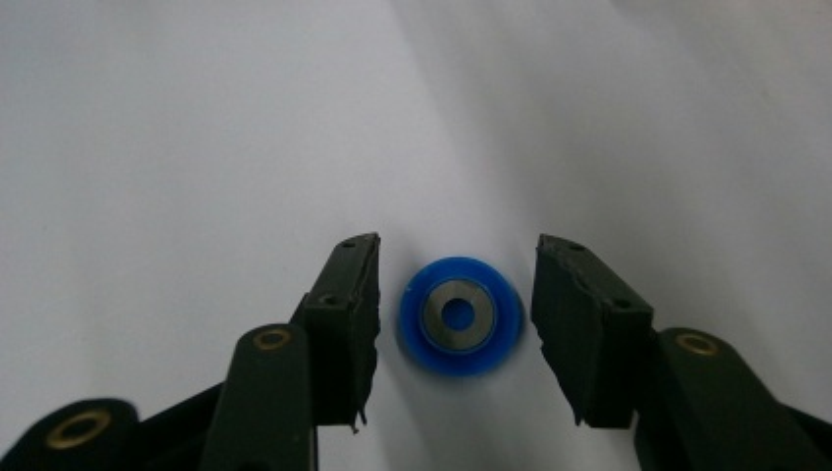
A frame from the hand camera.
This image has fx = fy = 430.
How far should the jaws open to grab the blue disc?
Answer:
Approx. 3 centimeters.
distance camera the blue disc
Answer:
Approx. 11 centimeters.
